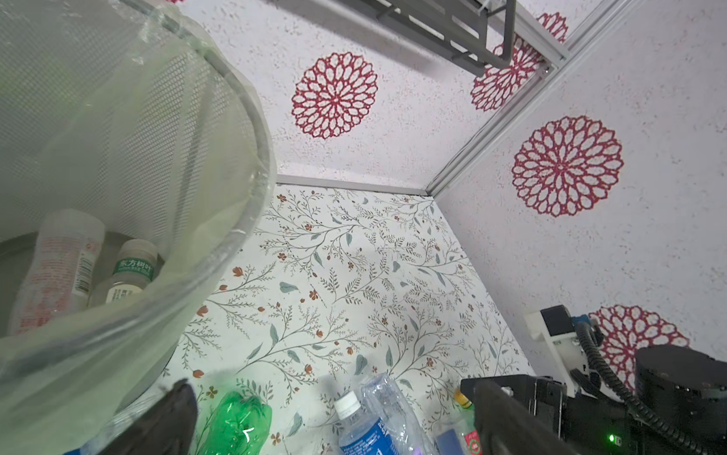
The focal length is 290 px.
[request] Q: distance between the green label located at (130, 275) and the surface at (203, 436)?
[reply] ~7 inches
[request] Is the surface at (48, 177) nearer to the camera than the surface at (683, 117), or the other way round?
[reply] the surface at (48, 177)
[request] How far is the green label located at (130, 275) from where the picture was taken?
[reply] ~12 inches
